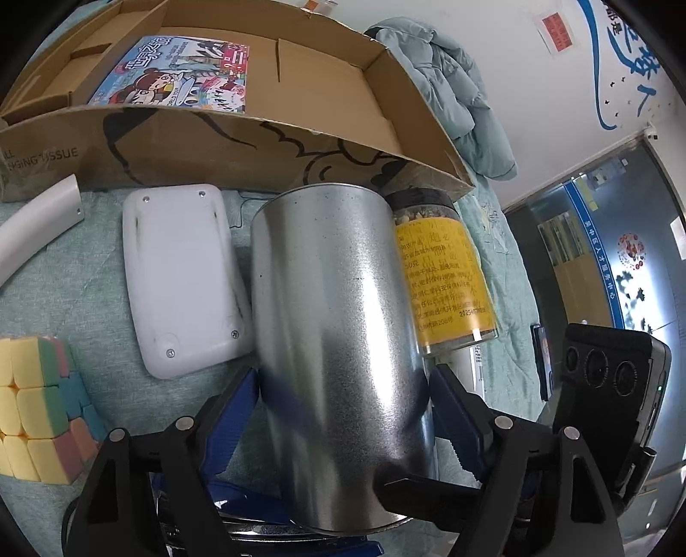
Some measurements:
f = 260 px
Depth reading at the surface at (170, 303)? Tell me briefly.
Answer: Estimated at 0.110 m.
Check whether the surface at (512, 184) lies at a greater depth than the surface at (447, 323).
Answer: Yes.
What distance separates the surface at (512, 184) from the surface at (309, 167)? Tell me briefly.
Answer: The distance is about 2.234 m.
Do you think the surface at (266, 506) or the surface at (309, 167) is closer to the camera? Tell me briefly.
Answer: the surface at (266, 506)
